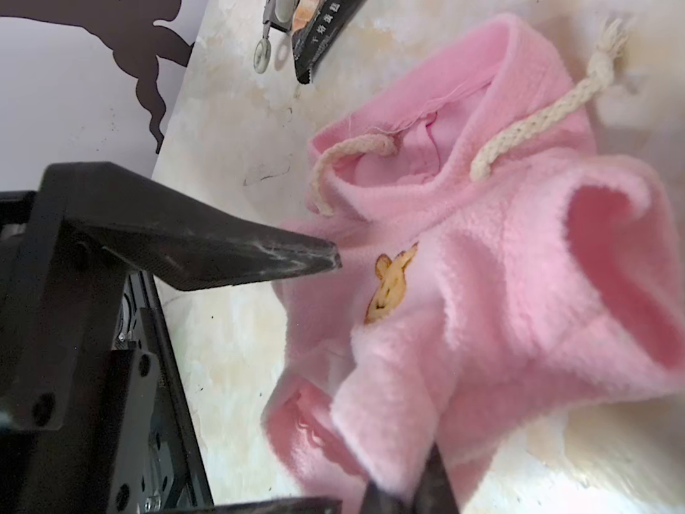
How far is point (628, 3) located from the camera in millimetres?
122

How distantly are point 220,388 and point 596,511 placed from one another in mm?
261

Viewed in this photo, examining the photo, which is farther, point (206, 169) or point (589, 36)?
point (206, 169)

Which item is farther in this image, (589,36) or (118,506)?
(118,506)

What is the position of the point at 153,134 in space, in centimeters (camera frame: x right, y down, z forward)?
(-25.1, -15.9, 62.0)

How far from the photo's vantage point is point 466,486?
0.367 feet

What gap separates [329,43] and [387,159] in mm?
124

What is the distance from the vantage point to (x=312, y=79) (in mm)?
283

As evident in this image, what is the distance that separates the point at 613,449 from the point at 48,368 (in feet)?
0.513

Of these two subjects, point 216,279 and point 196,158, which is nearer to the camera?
point 216,279

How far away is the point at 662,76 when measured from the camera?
0.112m

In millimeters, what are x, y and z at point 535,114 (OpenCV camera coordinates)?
(60, -42, 123)

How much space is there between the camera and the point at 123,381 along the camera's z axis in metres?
0.167

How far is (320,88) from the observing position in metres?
0.274

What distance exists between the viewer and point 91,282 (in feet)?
0.481

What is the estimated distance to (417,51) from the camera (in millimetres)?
202

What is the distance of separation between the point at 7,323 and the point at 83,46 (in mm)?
526
